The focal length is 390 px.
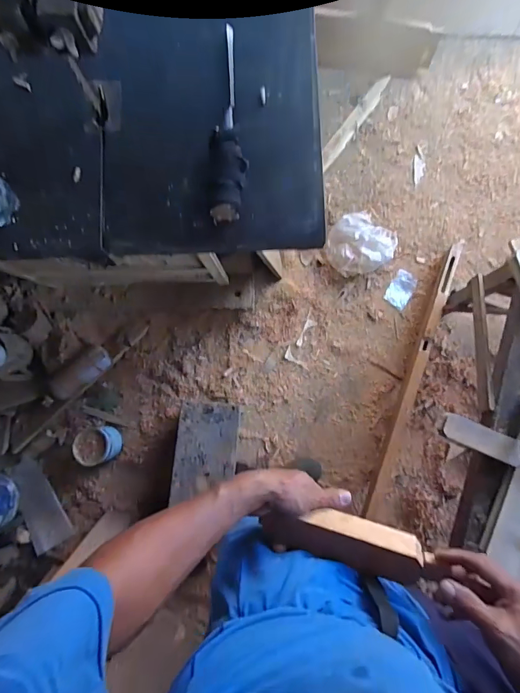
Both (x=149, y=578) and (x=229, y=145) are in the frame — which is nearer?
(x=149, y=578)

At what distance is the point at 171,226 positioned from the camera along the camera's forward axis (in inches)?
20.91

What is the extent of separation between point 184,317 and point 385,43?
4.101 ft

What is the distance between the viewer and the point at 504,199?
146.2 centimetres

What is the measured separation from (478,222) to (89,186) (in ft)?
4.57

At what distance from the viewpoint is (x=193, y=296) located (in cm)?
133.6

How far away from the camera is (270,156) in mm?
533

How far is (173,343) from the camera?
53.30 inches

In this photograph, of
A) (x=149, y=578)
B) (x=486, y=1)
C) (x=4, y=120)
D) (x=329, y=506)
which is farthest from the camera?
(x=486, y=1)

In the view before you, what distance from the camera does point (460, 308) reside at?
3.918 ft

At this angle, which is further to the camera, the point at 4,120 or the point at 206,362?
the point at 206,362

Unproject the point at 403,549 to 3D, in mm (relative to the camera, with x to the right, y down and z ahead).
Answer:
(163, 231, 448)

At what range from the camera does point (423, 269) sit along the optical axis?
4.610 feet

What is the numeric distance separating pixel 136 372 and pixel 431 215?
1206 mm

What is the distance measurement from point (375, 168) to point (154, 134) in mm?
1137

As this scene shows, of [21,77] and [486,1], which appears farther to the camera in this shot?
[486,1]

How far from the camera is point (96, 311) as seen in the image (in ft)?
4.32

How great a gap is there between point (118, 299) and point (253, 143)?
0.89 m

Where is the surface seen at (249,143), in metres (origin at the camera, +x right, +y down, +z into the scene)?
(-0.014, -0.275, 0.533)

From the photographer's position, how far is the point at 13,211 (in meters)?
0.53

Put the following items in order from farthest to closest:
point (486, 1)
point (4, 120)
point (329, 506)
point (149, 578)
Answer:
point (486, 1)
point (4, 120)
point (329, 506)
point (149, 578)

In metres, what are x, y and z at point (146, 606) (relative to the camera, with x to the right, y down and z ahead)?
(-0.102, 0.234, 0.355)

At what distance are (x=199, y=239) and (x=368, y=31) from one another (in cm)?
143.4
